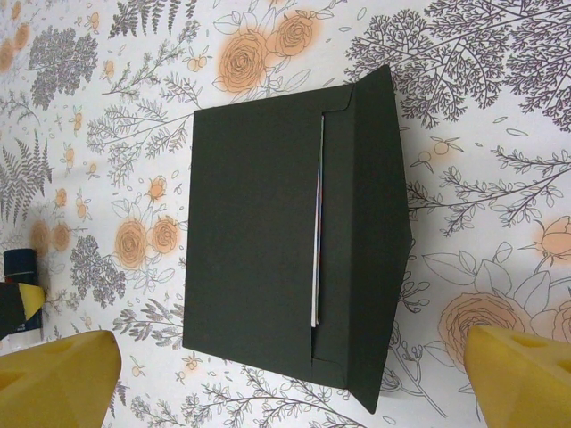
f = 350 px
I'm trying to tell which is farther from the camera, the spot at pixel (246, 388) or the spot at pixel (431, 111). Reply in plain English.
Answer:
Of the spot at pixel (246, 388) and the spot at pixel (431, 111), the more remote from the camera is the spot at pixel (246, 388).
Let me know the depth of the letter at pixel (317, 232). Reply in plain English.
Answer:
Measured from the camera, the letter at pixel (317, 232) is 20.5 cm away.
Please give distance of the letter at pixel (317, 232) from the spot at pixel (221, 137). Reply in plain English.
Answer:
From the letter at pixel (317, 232) to the spot at pixel (221, 137) it is 10.0 cm.
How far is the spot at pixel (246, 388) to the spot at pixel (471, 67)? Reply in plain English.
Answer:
A straight line from the spot at pixel (246, 388) to the spot at pixel (471, 67) would be 23.1 cm long.
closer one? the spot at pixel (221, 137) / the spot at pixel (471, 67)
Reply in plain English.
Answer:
Of the spot at pixel (221, 137) and the spot at pixel (471, 67), nearest the camera position is the spot at pixel (471, 67).
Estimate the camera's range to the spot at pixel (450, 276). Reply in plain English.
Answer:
The distance between the camera and the spot at pixel (450, 276) comes out to 17.4 cm.
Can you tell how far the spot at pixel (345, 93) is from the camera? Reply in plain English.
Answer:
From where the picture was taken, the spot at pixel (345, 93) is about 20.2 cm away.
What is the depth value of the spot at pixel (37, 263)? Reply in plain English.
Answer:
Along the camera's viewing axis, the spot at pixel (37, 263) is 36.2 cm out.
